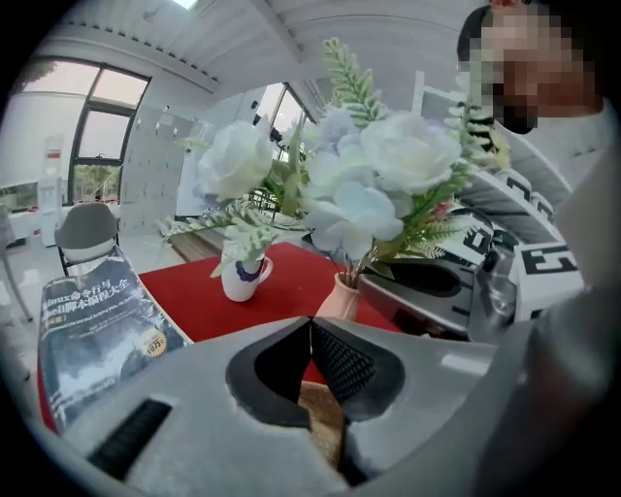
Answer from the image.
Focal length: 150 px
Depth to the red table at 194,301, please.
about 215 millimeters

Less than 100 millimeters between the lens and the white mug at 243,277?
no

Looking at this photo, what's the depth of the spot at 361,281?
about 133 millimeters

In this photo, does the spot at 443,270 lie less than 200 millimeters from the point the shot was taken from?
yes

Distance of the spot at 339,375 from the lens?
about 68 millimeters

